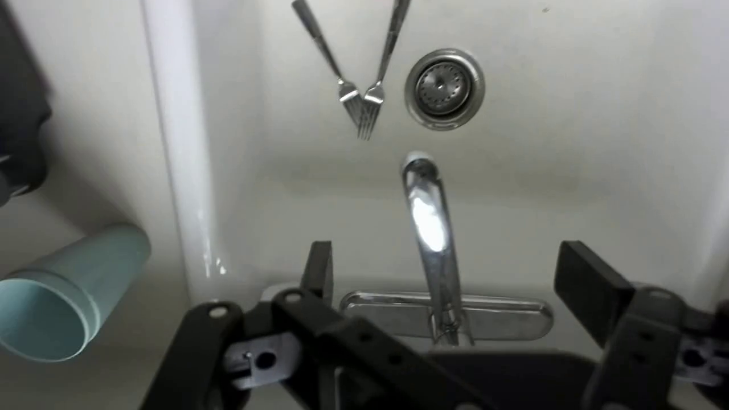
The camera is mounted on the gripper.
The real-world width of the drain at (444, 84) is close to 115 mm.
